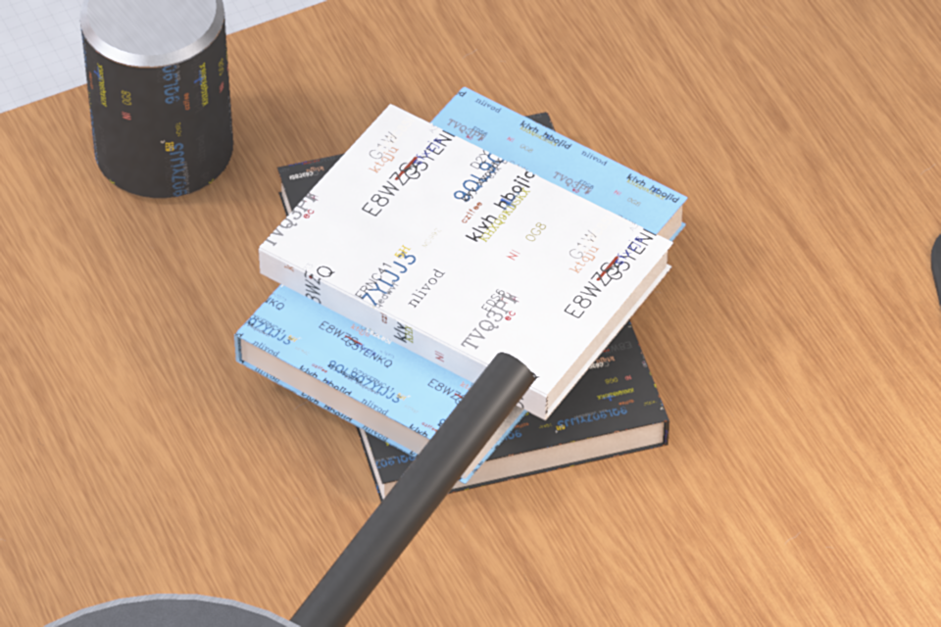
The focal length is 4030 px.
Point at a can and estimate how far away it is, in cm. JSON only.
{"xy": [158, 93], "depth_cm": 205.4}
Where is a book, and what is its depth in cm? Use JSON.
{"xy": [465, 257], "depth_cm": 201.5}
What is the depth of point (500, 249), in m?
2.018
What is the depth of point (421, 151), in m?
2.060
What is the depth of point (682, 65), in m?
2.184
